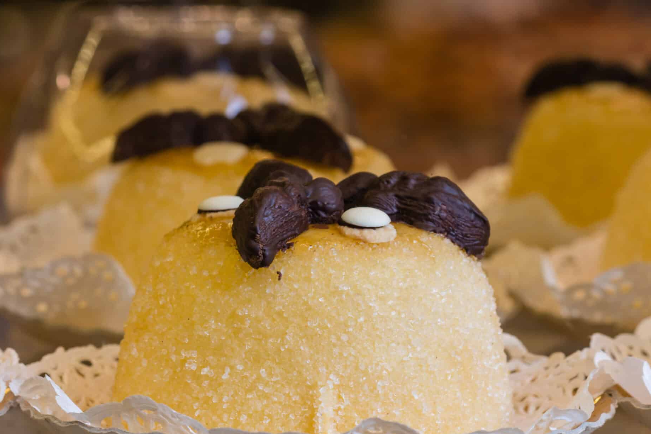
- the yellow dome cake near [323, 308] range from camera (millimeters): 274
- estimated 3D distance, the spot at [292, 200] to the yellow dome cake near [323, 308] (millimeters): 23
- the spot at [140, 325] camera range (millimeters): 288
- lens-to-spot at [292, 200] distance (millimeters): 275
